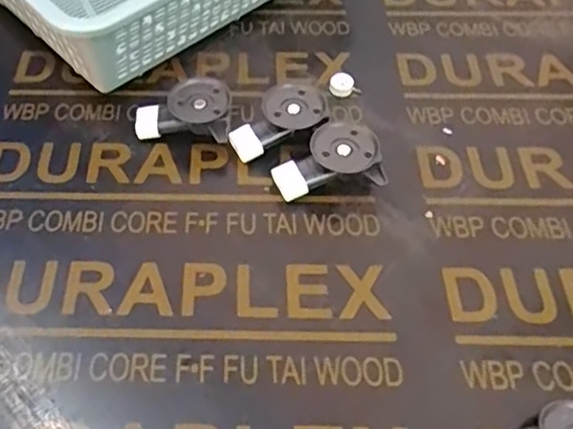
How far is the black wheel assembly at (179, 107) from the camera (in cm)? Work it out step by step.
Endpoints: (135, 111), (230, 110)
Real size ≈ 6.7 cm
Size in pixels = √((230 - 135)² + (111 - 110)²) = 95 px
Focal length ≈ 600 px
Distance = focal length · real size / size in pixels = 600 · 6.7 / 95 = 42.3 cm
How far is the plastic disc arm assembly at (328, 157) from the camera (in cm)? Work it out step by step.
Endpoints: (270, 172), (381, 151)
Real size ≈ 7.4 cm
Size in pixels = √((381 - 270)² + (172 - 151)²) = 113 px
Distance = focal length · real size / size in pixels = 600 · 7.4 / 113 = 39.3 cm
